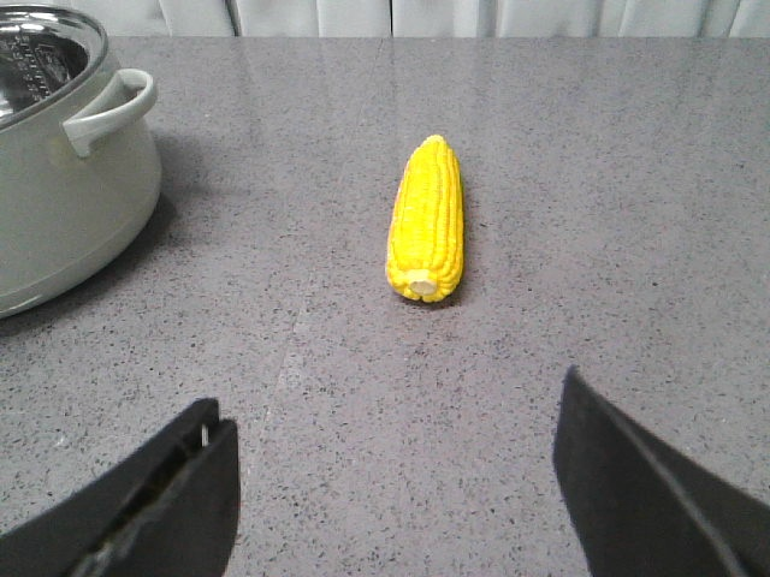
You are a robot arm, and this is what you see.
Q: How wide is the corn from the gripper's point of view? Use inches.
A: ~1.9 inches
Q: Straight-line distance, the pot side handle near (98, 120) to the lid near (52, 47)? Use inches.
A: ~6.2 inches
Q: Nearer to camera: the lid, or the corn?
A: the corn
